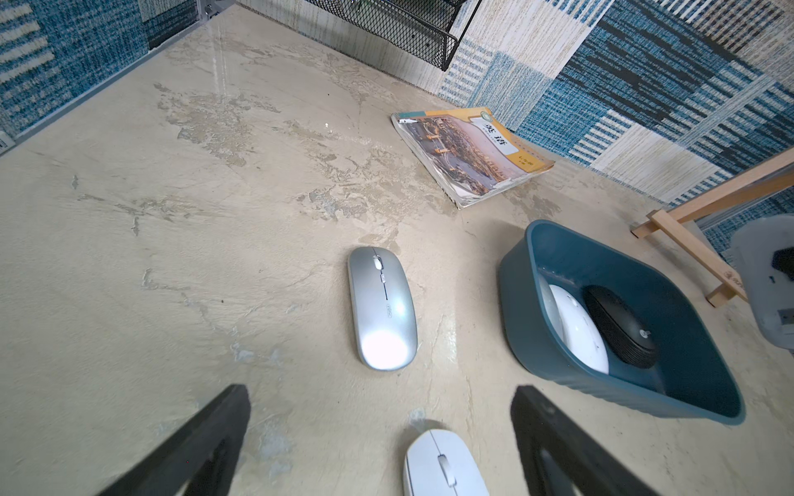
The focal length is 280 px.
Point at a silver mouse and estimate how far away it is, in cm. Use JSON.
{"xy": [384, 317], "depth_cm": 23.2}
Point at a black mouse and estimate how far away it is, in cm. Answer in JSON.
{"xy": [627, 336], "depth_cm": 31.8}
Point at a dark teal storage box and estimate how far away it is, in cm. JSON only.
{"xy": [687, 386], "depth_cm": 31.6}
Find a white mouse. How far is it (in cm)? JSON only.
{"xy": [439, 469], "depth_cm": 18.7}
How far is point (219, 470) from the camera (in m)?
0.080
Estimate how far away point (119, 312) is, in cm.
19.1
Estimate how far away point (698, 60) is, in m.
0.485
